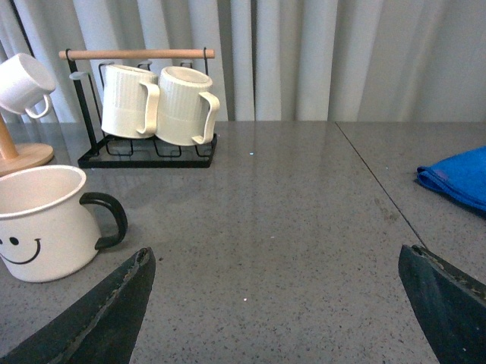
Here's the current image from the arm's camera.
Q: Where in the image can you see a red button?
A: Not in frame.
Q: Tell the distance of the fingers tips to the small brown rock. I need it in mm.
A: Not found.
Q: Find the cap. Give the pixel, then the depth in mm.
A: Not found.
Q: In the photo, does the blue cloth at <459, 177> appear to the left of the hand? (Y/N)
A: N.
